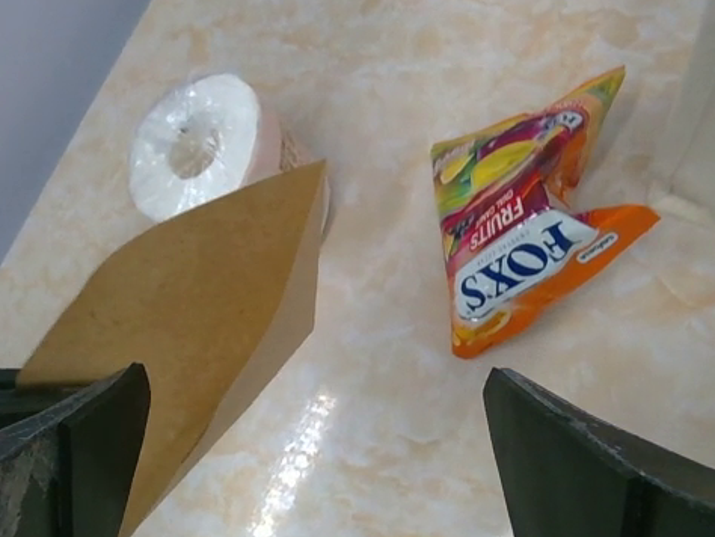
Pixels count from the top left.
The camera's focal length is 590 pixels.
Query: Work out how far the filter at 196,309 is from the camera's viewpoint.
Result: 0.148 metres
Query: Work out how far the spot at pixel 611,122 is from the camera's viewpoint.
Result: 0.400 metres
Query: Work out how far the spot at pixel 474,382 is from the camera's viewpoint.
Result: 0.374 metres
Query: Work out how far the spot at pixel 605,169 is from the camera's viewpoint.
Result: 0.391 metres
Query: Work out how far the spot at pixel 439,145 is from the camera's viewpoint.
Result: 0.436 metres
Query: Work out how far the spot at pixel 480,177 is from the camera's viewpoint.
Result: 0.373 metres
